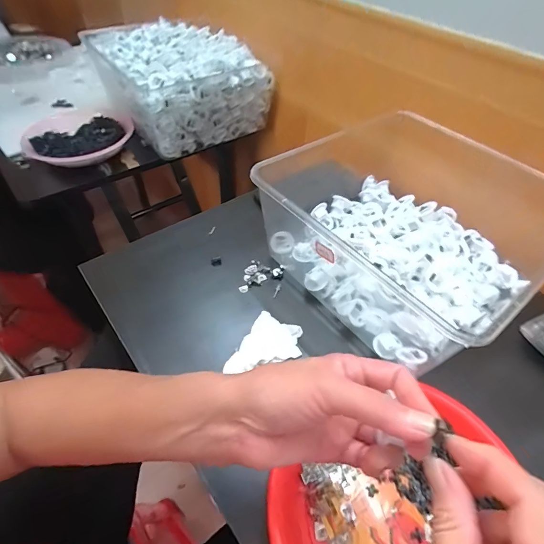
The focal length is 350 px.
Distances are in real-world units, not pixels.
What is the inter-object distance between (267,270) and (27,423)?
31.6 cm

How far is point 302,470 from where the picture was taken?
0.327 metres

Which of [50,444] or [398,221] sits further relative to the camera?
[398,221]

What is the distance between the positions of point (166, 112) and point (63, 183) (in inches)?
8.39

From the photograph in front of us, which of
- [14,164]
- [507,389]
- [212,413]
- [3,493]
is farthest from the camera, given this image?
[14,164]

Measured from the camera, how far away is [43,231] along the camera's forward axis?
929 millimetres

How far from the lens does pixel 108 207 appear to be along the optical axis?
3.853 ft

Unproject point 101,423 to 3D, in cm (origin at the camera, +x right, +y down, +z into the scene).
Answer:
(-12.2, 10.8, 25.0)

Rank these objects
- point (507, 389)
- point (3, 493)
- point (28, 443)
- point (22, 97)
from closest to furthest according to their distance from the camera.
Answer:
point (28, 443) < point (3, 493) < point (507, 389) < point (22, 97)

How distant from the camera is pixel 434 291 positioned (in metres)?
0.436

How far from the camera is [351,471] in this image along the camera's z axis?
33.3 centimetres

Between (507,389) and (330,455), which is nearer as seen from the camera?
(330,455)

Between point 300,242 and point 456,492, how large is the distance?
1.196 feet

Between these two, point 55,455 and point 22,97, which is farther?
point 22,97

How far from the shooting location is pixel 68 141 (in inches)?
26.16

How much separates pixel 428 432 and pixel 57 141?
76.0 centimetres

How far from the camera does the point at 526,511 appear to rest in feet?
0.452

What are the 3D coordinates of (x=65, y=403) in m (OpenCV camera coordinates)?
(-0.154, 0.098, 0.260)

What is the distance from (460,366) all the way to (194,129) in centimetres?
61.7

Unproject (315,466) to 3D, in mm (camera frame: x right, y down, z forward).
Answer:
(41, 184, 330)

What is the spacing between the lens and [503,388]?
505 mm

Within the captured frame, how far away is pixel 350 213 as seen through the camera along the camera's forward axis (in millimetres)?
535

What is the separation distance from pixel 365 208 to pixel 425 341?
226 millimetres
